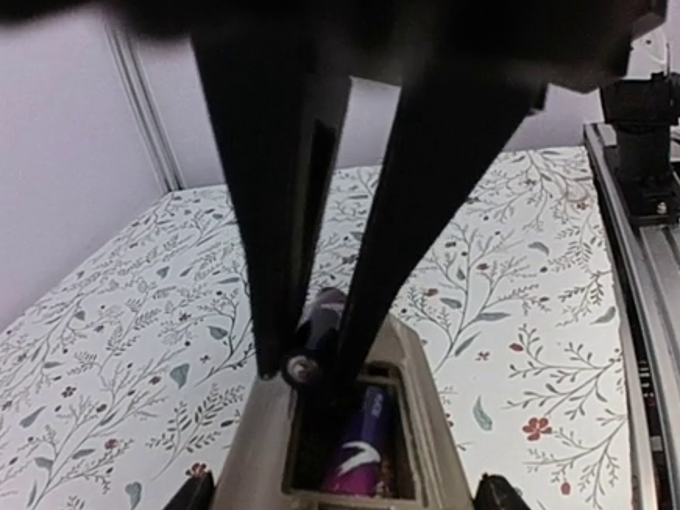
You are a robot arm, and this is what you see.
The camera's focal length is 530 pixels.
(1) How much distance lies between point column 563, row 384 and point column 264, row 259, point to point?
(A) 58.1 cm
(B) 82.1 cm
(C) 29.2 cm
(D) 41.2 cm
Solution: (C)
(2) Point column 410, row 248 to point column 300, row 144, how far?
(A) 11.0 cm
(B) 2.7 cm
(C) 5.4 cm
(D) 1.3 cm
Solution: (B)
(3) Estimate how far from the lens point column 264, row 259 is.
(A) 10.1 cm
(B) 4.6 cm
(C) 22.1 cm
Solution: (A)
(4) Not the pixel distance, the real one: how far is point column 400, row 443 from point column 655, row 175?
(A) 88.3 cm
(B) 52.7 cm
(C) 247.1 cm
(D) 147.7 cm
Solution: (B)
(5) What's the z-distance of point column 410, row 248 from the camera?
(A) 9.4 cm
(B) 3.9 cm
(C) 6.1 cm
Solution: (A)
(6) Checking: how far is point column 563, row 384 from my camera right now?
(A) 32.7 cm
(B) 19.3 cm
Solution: (A)
